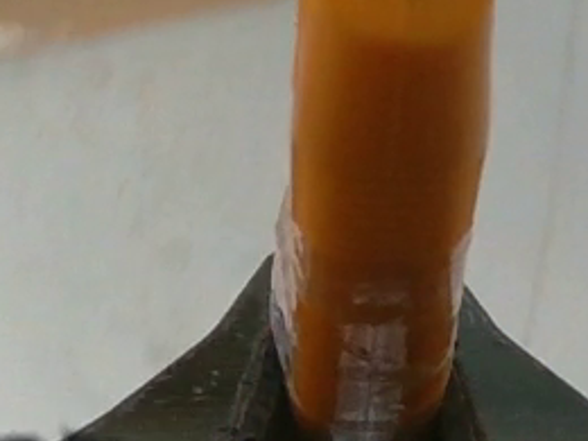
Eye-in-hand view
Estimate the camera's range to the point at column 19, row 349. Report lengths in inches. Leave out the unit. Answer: 14.0
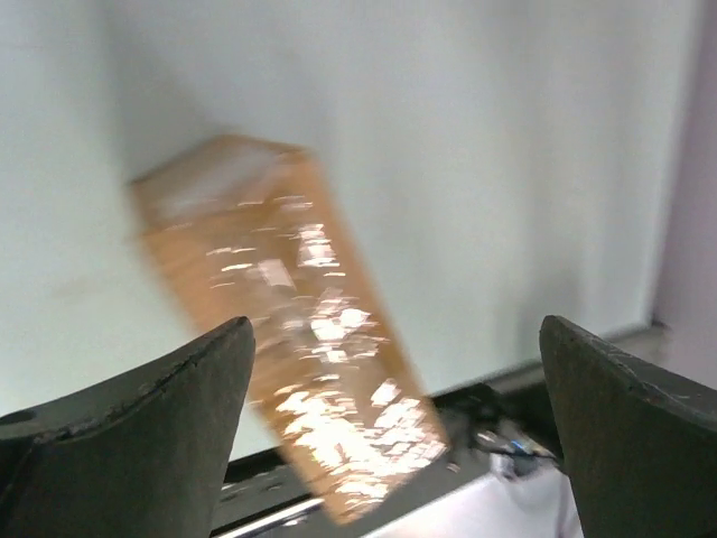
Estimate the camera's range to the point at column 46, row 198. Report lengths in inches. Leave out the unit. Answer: 12.3
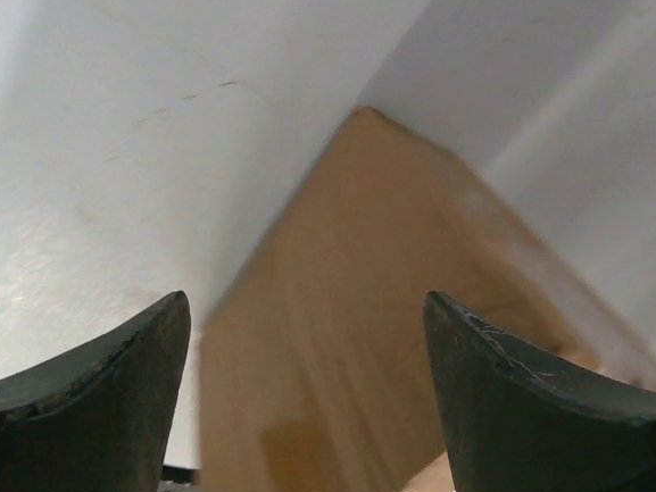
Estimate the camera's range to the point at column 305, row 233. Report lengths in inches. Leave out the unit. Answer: 10.1
